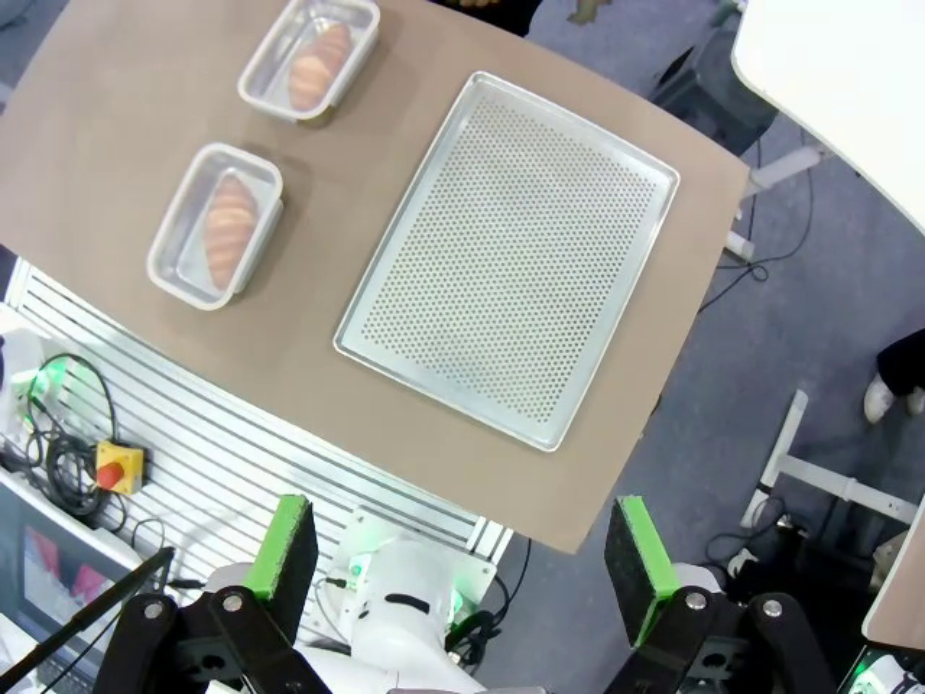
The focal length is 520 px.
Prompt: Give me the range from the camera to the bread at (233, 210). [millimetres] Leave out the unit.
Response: 597

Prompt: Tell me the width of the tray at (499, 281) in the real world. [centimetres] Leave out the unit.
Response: 30.7

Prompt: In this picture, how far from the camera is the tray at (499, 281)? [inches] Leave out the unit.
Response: 25.1

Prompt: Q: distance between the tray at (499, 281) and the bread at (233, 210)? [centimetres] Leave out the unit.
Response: 34.7

